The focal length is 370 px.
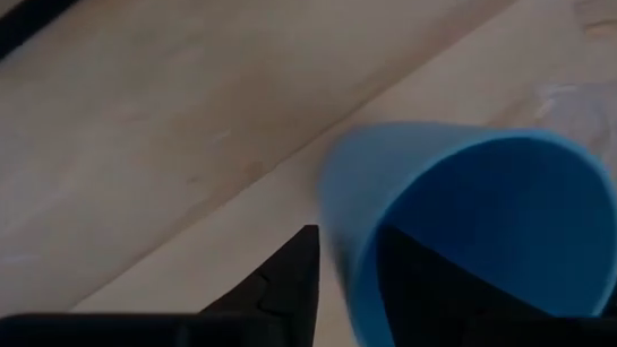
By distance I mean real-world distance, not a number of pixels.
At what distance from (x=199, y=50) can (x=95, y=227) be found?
0.098 metres

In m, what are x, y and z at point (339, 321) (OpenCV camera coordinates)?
(0.018, 0.086, 0.211)

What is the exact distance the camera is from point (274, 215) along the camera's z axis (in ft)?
0.615

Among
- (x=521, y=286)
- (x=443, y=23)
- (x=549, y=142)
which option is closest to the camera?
(x=549, y=142)

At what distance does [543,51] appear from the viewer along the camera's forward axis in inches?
7.34

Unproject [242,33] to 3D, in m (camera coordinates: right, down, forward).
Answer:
(-0.029, -0.062, 0.163)

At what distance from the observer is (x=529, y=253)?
0.118 metres

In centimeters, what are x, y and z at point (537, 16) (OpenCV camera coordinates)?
(11.4, -7.9, 18.1)

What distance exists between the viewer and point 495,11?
0.177m

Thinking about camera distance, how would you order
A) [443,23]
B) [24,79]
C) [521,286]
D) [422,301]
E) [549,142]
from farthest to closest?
[443,23] > [24,79] > [521,286] > [549,142] > [422,301]

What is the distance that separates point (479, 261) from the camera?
0.442ft

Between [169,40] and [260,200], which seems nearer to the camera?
[169,40]

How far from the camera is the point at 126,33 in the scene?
6.14 inches

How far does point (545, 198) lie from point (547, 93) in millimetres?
110

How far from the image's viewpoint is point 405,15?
17.2 centimetres

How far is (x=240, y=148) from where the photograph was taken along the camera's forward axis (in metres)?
0.176

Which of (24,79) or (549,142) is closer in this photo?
(549,142)

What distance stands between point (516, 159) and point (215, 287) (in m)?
0.154

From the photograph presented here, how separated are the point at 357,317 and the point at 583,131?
18.9 cm

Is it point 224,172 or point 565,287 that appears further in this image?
point 224,172

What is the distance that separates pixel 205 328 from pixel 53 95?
0.165m

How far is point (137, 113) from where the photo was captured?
0.542 feet
